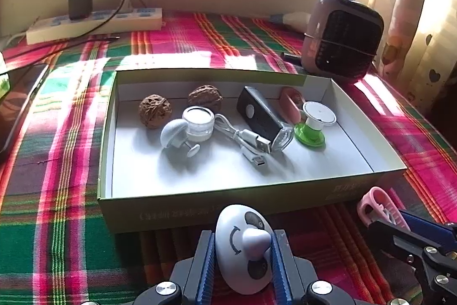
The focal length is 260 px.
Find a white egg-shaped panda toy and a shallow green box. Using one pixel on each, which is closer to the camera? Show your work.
White egg-shaped panda toy: pixel (243, 254), depth ≈ 11.2 cm
Shallow green box: pixel (200, 212), depth ≈ 15.1 cm
Comparison: 11.2 < 15.1
Answer: white egg-shaped panda toy
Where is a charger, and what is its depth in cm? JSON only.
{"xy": [80, 0], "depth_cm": 30.6}
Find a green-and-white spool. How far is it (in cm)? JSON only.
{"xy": [312, 125], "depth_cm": 23.6}
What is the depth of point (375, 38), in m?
0.32
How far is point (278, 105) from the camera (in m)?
0.28
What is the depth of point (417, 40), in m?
0.64
